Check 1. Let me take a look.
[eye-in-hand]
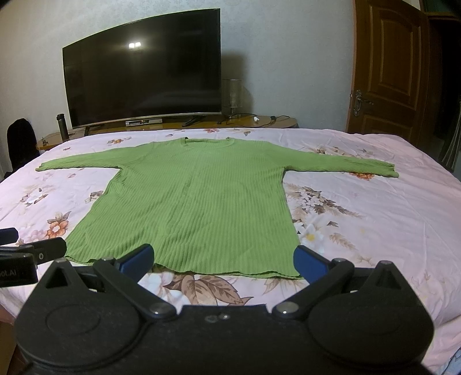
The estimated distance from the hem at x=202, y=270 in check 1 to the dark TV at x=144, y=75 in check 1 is 125.7 cm.
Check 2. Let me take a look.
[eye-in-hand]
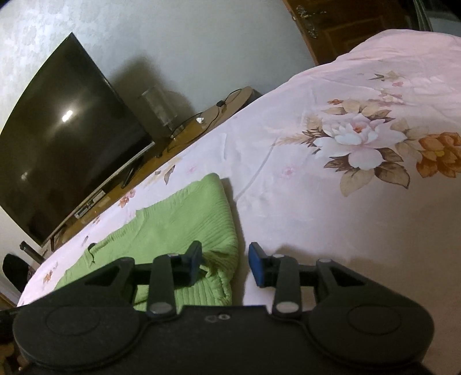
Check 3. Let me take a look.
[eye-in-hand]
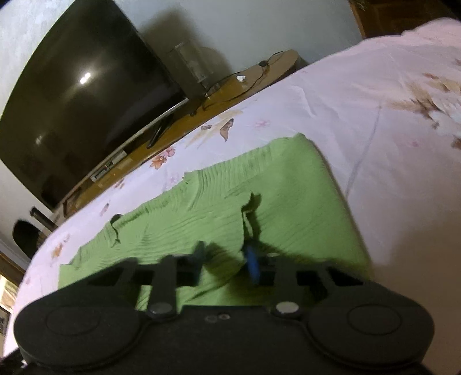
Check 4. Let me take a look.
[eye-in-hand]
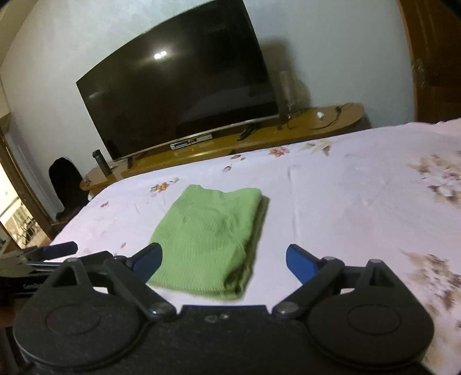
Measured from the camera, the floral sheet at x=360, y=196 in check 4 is 35.7 cm away.
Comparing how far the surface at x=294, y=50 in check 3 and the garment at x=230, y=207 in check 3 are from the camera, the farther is the surface at x=294, y=50 in check 3.
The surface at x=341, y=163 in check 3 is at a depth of 17.1 cm.
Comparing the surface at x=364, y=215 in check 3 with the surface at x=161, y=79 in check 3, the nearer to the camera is the surface at x=364, y=215 in check 3.
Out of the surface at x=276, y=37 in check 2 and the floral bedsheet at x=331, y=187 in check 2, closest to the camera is the floral bedsheet at x=331, y=187 in check 2.
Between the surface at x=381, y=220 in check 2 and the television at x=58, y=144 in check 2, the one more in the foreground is the surface at x=381, y=220 in check 2.
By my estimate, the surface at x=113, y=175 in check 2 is 91.0 cm from the camera.
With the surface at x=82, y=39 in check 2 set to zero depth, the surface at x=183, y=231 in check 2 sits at -45.8 cm.
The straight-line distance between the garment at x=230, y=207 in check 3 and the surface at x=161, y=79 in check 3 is 71.5 cm.
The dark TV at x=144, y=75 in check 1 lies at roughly 108.9 cm from the camera.
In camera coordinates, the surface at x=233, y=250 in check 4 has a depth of 35.7 cm.
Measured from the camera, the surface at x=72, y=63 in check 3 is 56.1 cm away.
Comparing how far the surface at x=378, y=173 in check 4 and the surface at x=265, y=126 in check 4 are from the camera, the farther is the surface at x=265, y=126 in check 4.
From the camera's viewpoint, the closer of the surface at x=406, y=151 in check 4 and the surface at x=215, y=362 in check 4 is the surface at x=215, y=362 in check 4.
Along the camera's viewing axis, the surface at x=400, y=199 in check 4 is 31.1 cm out.
